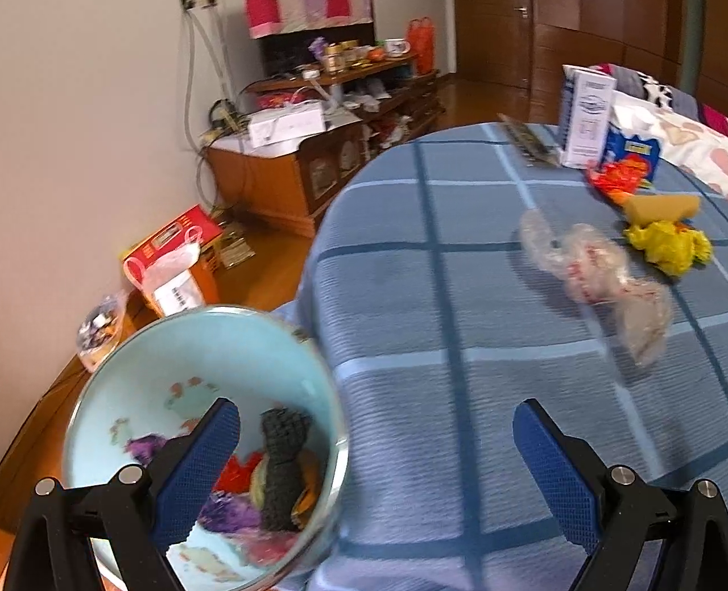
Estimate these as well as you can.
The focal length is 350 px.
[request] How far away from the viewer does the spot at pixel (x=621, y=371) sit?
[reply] About 17.3 centimetres from the camera.
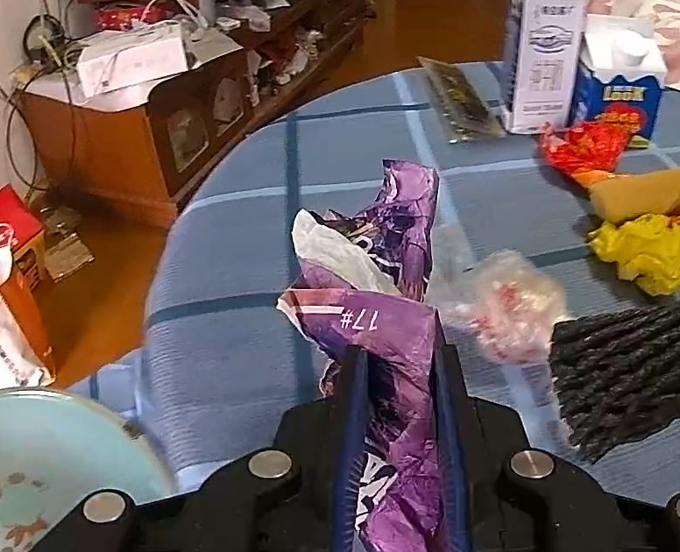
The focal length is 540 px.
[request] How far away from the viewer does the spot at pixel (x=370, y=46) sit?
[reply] About 222.2 centimetres from the camera.
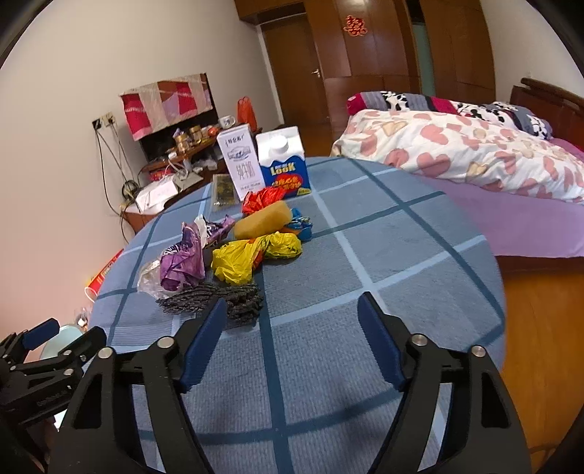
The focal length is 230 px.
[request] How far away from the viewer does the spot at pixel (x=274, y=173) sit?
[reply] About 35.3 centimetres from the camera.
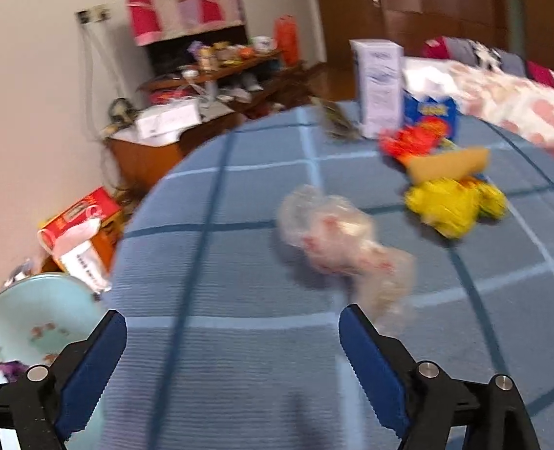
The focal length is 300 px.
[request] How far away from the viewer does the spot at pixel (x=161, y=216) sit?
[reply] About 28.7 centimetres from the camera.
